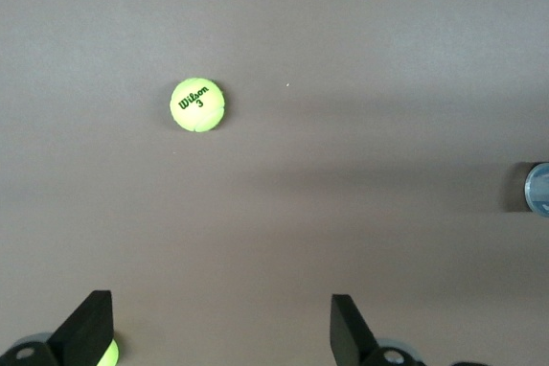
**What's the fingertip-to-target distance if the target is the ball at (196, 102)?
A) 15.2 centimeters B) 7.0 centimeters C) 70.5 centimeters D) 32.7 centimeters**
D

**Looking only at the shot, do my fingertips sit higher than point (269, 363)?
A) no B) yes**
B

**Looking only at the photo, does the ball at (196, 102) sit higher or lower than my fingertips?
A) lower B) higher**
B

